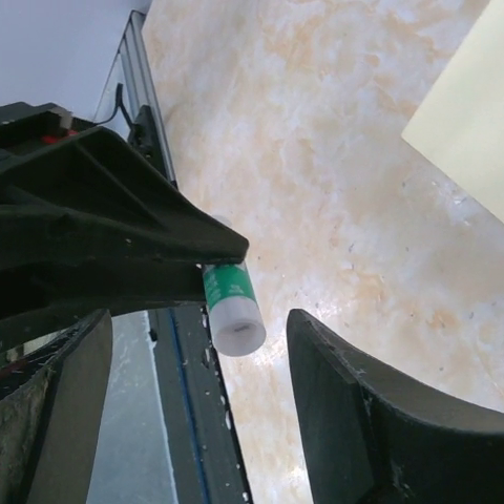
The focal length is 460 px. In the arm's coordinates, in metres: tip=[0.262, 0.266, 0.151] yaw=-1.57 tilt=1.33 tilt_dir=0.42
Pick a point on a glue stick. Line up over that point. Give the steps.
Glue stick: at (235, 315)
Spot straight below the gripper: (258, 320)
Offset right in the image ≈ -0.006 m
Offset up in the image ≈ 0.002 m
Image right, in the arm's axes = (cos(yaw), sin(yaw)) = (cos(-1.57), sin(-1.57)) = (0.001, -1.000)
Image up, in the arm's axes = (-sin(yaw), cos(yaw)) = (1.000, 0.001)
Move = offset right × image right + offset up × image up = -0.006 × (0.001, -1.000) + 0.002 × (1.000, 0.001) = (0.002, 0.006) m
New position = tip + move = (0.262, 0.266) + (0.002, 0.006) = (0.264, 0.272) m
Length of the move = √(0.002² + 0.006²) = 0.006 m
Already lined up (within 0.02 m)? 0.006 < 0.02, so yes
